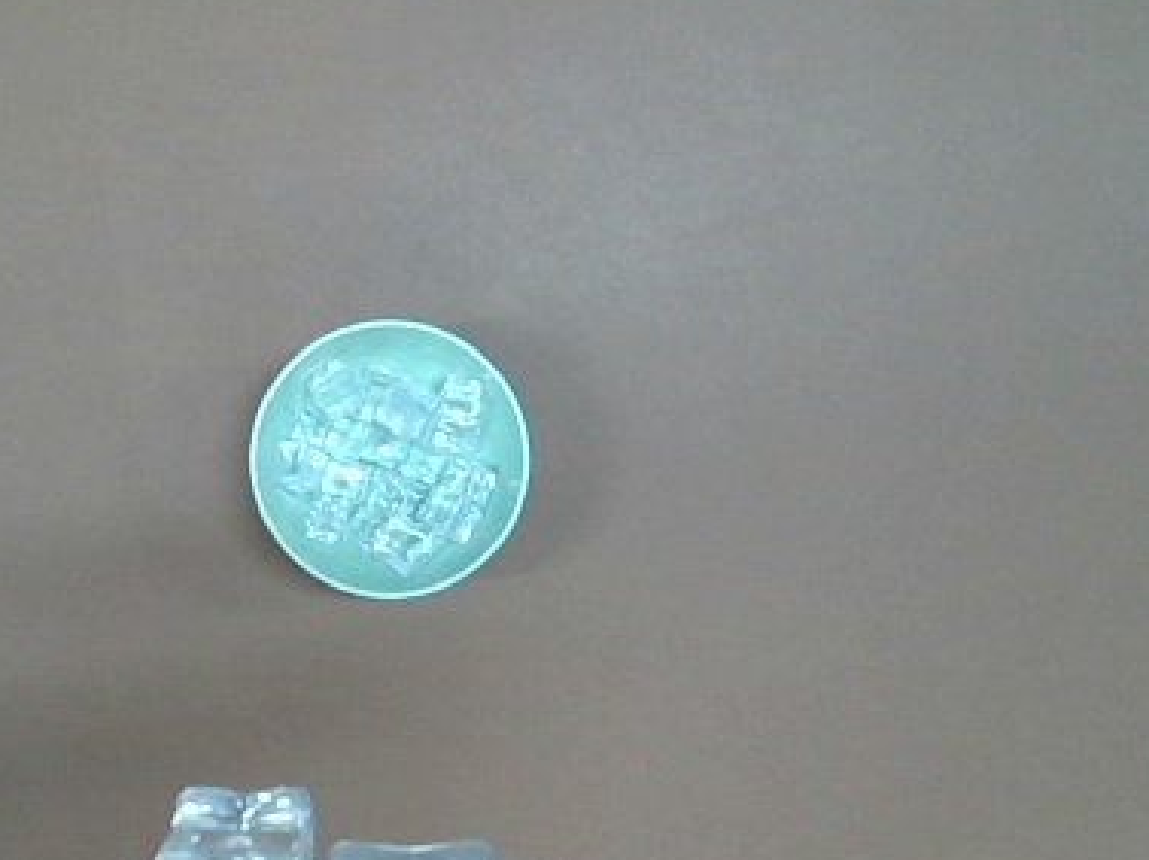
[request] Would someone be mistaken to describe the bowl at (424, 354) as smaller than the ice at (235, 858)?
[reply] yes
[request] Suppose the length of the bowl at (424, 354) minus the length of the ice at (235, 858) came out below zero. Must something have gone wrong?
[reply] yes
